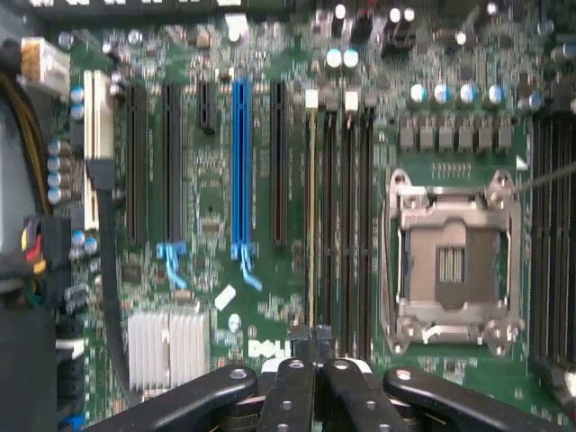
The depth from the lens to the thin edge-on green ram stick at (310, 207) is 7.8 inches.
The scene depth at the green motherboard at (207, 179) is 8.1 inches.
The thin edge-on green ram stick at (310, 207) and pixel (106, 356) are 6.0 inches apart.
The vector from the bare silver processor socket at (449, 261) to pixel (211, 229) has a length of 5.3 inches.
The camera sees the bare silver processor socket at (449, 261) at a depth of 7.7 inches.
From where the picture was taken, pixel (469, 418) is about 3.2 inches away.
